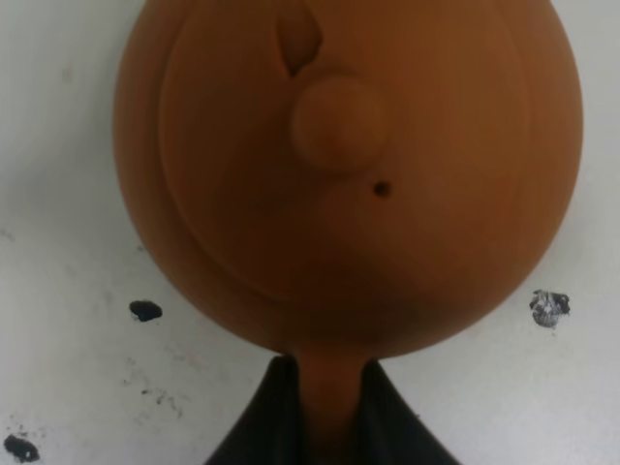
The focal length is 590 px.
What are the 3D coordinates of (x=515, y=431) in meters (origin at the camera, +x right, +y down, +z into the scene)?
(0.055, 0.053, 0.156)

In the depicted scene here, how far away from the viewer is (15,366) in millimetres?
151

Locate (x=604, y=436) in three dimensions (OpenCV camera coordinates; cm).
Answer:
(7.7, 5.4, 15.5)

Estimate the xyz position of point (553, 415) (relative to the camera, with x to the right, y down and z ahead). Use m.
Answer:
(0.064, 0.049, 0.156)

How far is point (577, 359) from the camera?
0.15 meters

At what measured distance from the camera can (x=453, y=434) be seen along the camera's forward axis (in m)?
0.16

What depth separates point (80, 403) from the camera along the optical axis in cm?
15.0

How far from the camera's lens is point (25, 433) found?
0.497 ft

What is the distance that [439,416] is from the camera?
15.7cm

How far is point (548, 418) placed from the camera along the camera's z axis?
0.16m

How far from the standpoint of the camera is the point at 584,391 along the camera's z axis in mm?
155

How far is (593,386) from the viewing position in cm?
15.4
